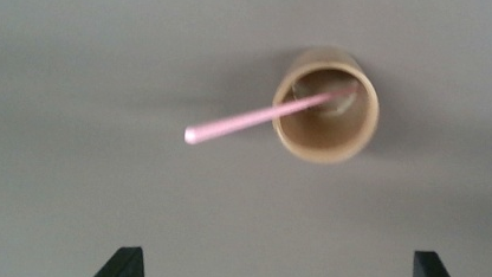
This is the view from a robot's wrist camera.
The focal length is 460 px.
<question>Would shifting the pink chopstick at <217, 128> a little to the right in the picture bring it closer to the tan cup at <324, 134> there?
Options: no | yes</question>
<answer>yes</answer>
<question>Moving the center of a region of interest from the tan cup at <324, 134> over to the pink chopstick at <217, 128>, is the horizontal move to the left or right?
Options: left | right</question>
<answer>left</answer>
